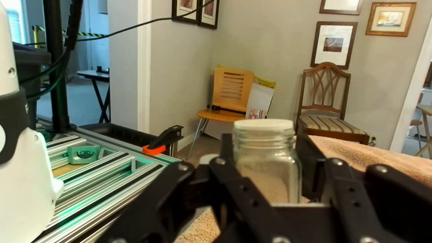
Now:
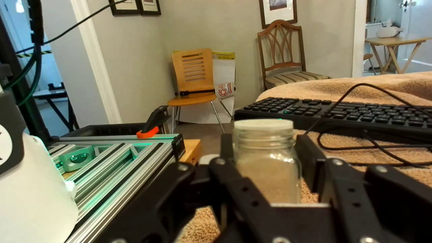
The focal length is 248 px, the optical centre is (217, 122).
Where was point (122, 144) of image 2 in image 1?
[126, 154]
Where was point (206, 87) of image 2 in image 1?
[238, 108]
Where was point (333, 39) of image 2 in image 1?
[382, 96]
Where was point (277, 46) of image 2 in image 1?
[320, 87]
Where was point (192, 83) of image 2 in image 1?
[227, 100]
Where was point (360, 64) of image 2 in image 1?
[405, 128]
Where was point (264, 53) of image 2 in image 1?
[305, 91]
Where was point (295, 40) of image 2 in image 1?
[341, 86]
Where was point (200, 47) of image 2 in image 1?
[244, 68]
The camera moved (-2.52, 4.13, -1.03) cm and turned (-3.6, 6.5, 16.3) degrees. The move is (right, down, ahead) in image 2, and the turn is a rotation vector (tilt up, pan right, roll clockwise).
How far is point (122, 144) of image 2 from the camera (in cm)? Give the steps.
In image 1: (126, 154)
Lens distortion: small
Corrected for the turn = (126, 154) rotated by (3.6, -6.5, -16.3) degrees = (105, 169)
Disparity in y = 169 - 144 = 25 px
Pixels from centre = 169 - 122 = 47 px
Depth = (focal length * move down - pixels from centre * move ahead) / disparity = (248 * 4.13 - 47 * (-1.03)) / 25 = (1024.24 - (-48.41)) / 25 = 1072.65 / 25 = 42.9 cm
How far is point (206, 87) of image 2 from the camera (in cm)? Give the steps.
In image 1: (238, 108)
Lens distortion: small
Corrected for the turn = (238, 108) rotated by (3.6, -6.5, -16.3) degrees = (203, 91)
Disparity in y = 91 - 87 = 4 px, too small to triangulate
Estimated depth: about 237.6 cm
